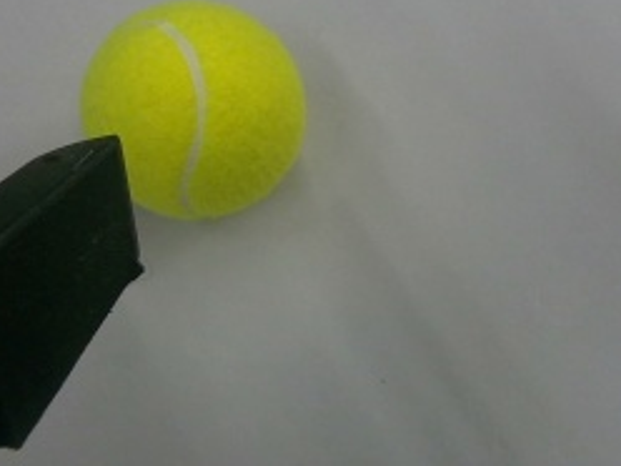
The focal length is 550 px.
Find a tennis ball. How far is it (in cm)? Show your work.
Location: (194, 83)
Endpoints: (131, 16), (262, 196)
Size in pixels = sqrt((262 - 131)^2 + (196 - 16)^2) = 223 px
Actual size: about 6.2 cm
Depth = focal length * actual size / size in pixels = 550 * 6.2 / 223 = 15.3 cm
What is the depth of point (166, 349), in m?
0.17
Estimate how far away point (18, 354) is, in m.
0.06
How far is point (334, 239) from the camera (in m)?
0.19
